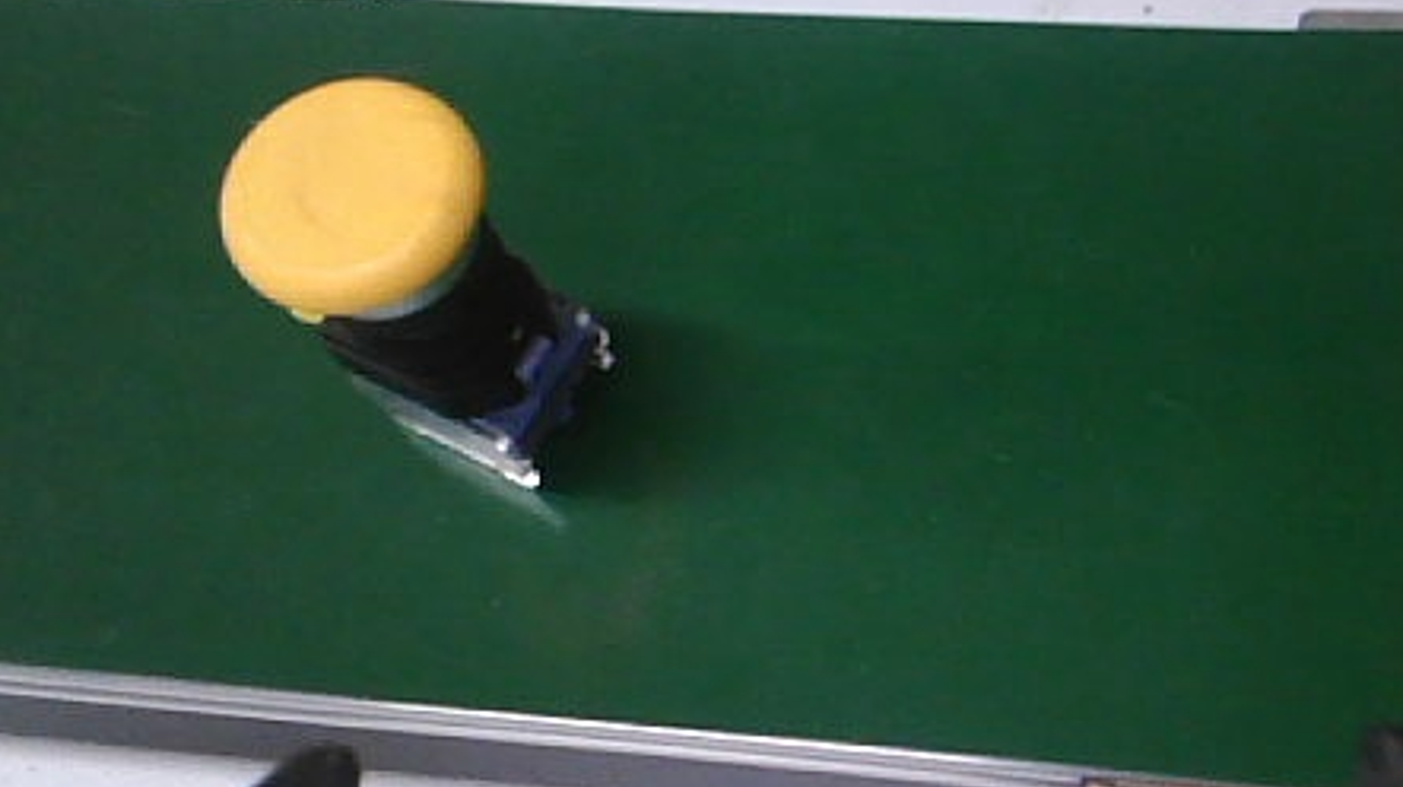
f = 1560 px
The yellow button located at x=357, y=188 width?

3.4 centimetres

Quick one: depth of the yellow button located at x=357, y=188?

21.3 centimetres

